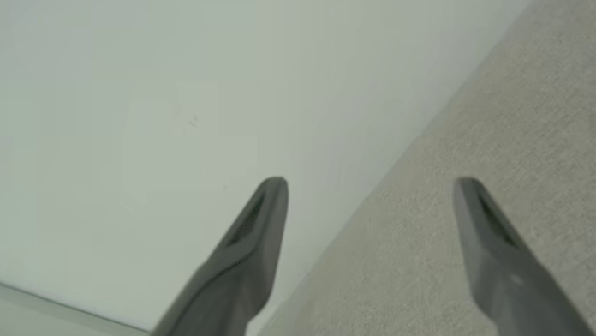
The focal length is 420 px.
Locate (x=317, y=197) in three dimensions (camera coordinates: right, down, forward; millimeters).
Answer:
(37, 55, 789)

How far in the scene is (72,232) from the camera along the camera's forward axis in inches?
37.29

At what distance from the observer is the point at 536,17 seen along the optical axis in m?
0.332

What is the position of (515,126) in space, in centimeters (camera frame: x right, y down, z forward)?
(15.4, -3.0, 27.7)

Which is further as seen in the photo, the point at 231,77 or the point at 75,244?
the point at 75,244

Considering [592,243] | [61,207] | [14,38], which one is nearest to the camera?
[592,243]

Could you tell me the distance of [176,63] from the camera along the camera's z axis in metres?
0.680

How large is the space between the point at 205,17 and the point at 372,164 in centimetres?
35.1

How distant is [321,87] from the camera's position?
0.658 m

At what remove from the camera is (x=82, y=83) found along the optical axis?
0.728 metres

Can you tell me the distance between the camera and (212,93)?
69.9 cm

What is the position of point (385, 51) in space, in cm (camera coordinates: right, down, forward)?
(13.0, -17.5, 60.6)

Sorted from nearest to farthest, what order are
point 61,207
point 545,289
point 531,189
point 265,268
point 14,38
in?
1. point 545,289
2. point 265,268
3. point 531,189
4. point 14,38
5. point 61,207

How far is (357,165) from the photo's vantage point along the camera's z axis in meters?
0.732

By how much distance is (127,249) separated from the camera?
3.130 ft

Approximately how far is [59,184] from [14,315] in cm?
41.5

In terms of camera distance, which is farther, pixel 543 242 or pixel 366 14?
pixel 366 14

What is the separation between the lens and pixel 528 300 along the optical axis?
0.065 metres

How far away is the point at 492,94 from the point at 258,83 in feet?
1.359

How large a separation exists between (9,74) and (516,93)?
0.775 metres

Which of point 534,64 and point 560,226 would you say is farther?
point 534,64

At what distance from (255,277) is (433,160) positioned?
0.322 m

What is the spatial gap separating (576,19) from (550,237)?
0.558 ft
